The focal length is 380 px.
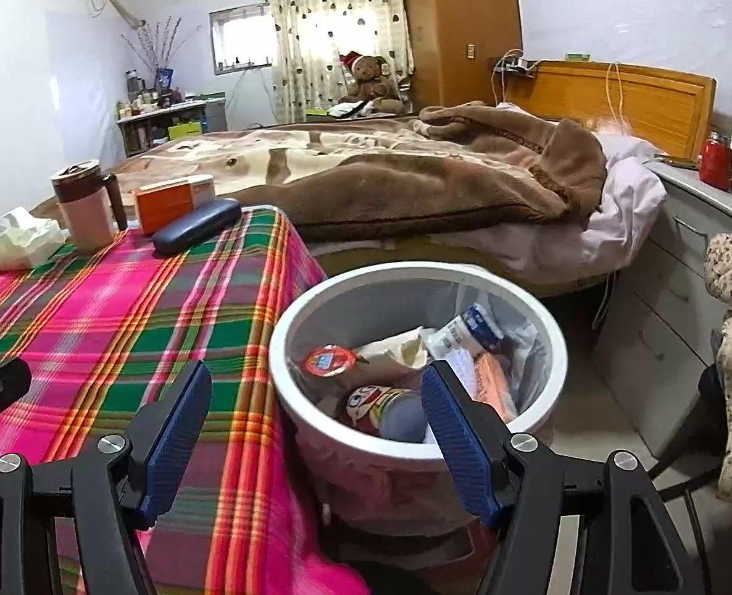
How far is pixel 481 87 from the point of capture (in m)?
1.860

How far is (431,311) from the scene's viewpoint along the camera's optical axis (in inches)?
15.75

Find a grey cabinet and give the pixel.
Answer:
(692, 246)

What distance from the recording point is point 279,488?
0.665 feet

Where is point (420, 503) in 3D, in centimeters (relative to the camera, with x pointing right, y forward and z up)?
(4.1, 23.1, -14.0)

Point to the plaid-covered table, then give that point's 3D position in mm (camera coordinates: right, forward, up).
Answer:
(124,320), at (-236, 322, -26)

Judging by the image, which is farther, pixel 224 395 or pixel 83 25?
pixel 83 25

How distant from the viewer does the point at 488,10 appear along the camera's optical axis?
1.628 metres

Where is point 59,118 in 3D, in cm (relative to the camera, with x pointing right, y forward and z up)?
(-167.8, 142.7, 99.2)

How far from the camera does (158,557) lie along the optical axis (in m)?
0.142

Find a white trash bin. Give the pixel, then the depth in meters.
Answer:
[285,323], 0.315 meters

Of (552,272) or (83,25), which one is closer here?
(552,272)

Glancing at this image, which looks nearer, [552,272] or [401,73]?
[552,272]

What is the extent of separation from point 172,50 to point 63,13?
3.421ft

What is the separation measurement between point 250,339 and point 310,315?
0.064m

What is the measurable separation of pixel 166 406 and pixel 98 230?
53.8cm

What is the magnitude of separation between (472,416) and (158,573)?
17.4cm

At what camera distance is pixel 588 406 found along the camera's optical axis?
81.2 centimetres

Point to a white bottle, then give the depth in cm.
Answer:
(467, 335), 33.7 cm

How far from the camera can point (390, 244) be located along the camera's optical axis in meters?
0.753

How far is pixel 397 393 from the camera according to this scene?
0.894 feet

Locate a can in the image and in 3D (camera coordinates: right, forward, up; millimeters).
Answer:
[374,406], at (8, 274, -81)

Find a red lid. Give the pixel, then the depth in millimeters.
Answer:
(328, 360), 331 millimeters
